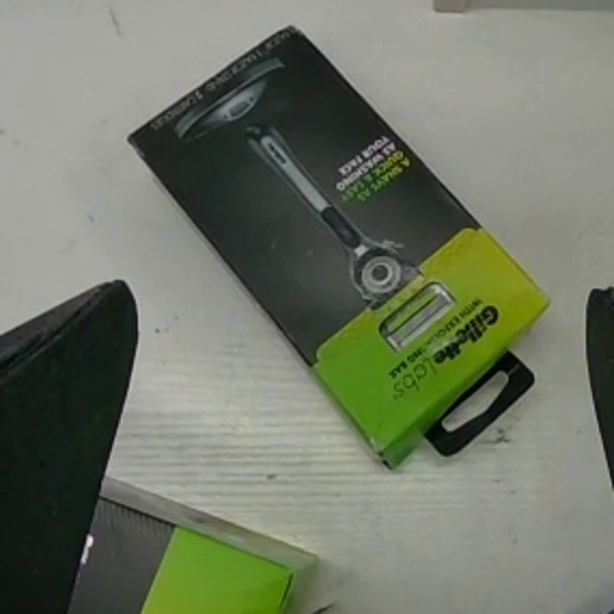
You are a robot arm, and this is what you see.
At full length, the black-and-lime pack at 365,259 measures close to 0.20 m.
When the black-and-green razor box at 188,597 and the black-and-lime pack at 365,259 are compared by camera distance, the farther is the black-and-lime pack.
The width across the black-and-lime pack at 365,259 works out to 0.09 m.
